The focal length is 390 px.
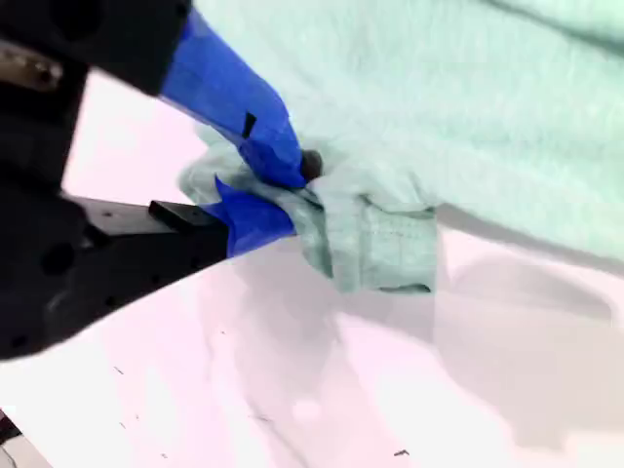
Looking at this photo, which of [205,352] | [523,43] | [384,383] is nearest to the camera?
[523,43]

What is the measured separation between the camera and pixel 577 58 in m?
0.074

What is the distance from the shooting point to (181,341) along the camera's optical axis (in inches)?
6.09

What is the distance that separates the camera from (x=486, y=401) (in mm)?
93

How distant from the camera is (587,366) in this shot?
3.18 inches

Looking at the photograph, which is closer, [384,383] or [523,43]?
[523,43]

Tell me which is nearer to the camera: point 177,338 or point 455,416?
point 455,416

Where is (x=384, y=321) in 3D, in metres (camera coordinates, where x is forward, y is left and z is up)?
(0.105, -0.019, -0.023)

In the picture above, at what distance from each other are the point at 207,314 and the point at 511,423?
104 millimetres

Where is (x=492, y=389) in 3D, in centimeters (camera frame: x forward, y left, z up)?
(9.2, -4.3, -3.6)

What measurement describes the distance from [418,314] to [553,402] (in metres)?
0.035

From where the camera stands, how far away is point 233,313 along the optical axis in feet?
0.450

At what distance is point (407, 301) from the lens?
0.331ft

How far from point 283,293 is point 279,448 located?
0.055m

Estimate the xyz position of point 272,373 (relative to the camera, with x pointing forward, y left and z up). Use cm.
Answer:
(13.0, 1.4, -4.6)

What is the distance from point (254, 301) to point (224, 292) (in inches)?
0.56

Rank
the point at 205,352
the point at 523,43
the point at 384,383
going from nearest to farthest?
the point at 523,43 → the point at 384,383 → the point at 205,352

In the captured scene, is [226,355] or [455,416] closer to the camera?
[455,416]

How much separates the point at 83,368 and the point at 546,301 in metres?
0.203

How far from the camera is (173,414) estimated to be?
16.1 cm

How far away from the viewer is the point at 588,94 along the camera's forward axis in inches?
2.91

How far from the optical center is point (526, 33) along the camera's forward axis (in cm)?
7.8
